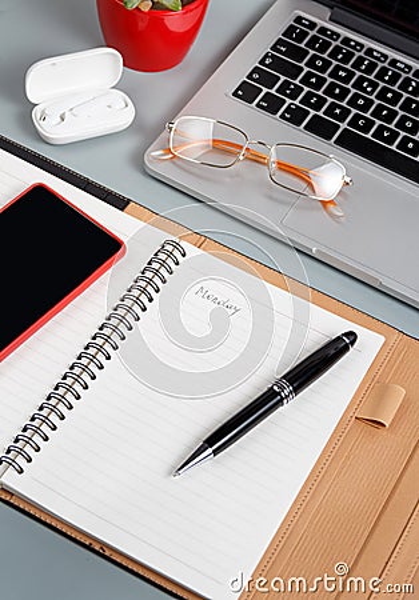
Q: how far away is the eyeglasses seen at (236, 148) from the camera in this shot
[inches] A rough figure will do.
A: Estimated at 39 inches.
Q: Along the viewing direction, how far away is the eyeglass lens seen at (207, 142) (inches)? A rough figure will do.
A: About 39 inches from the camera.
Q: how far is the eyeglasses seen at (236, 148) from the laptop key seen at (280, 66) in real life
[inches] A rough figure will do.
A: Roughly 3 inches.
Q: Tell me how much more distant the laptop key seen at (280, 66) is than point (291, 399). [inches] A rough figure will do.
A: The laptop key seen at (280, 66) is 6 inches farther back.
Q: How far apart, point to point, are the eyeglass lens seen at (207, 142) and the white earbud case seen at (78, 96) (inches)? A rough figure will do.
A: Looks like 4 inches.
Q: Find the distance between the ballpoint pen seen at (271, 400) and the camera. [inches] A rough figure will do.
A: Roughly 35 inches.
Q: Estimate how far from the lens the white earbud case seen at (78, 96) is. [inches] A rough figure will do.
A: About 39 inches from the camera.
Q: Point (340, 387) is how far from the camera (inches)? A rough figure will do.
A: It's 36 inches away.
